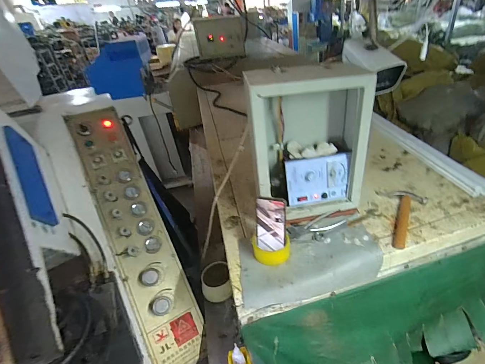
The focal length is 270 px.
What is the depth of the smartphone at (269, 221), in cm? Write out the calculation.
Edges: (271, 199), (270, 251)
Actual span across the line of sight ≈ 13.2 cm
Span in pixels = √((271 − 270)² + (251 − 199)²) = 52 px
Depth = focal length × actual span ÷ span in pixels = 270 × 13.2 ÷ 52 = 68.5 cm
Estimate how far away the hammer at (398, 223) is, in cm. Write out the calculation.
Edges: (401, 190), (401, 249)
Actual span across the line of sight ≈ 17.1 cm
Span in pixels = 249 − 190 = 59 px
Depth = focal length × actual span ÷ span in pixels = 270 × 17.1 ÷ 59 = 78.3 cm
